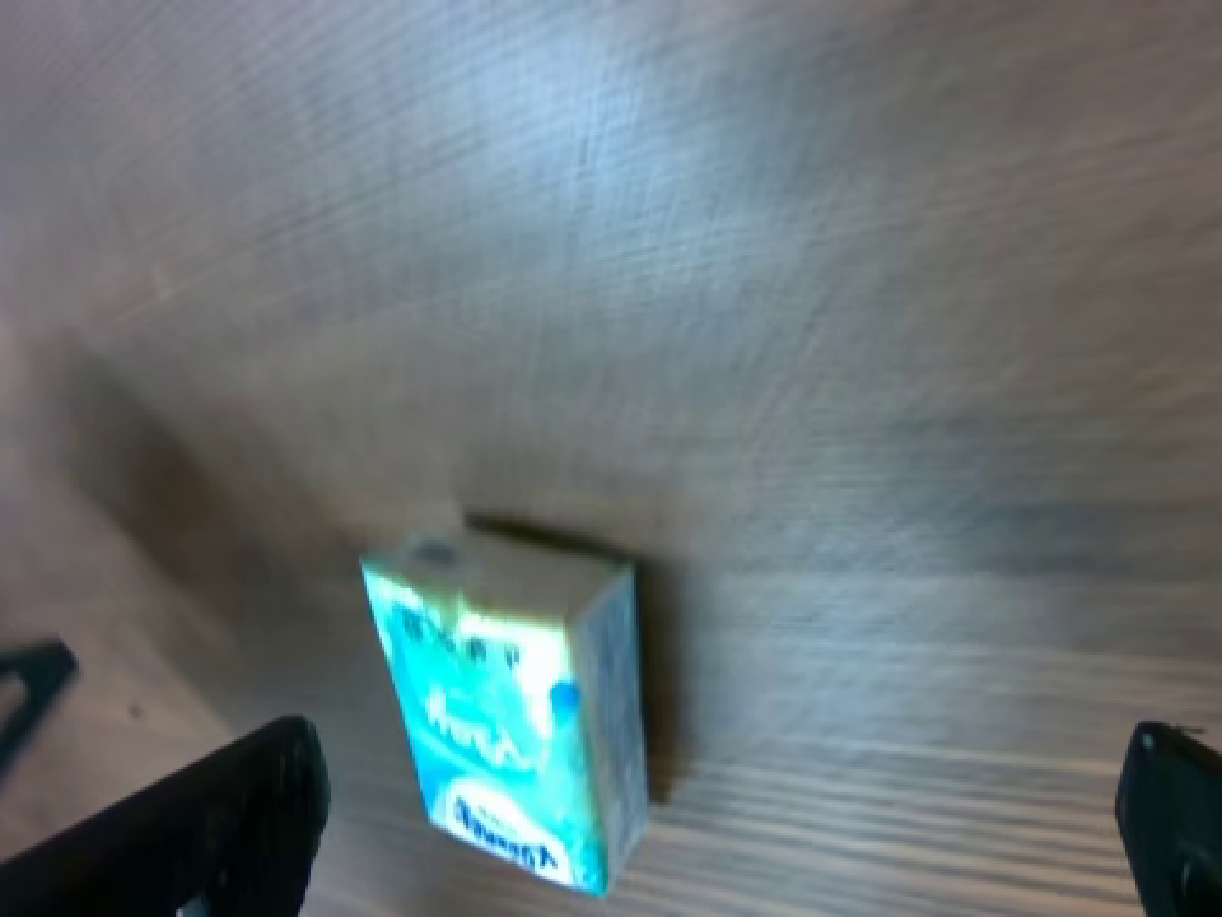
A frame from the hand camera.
true width of the small teal packet near (502, 610) - 0.050 metres
length (the small teal packet near (502, 610)) - 0.071 metres
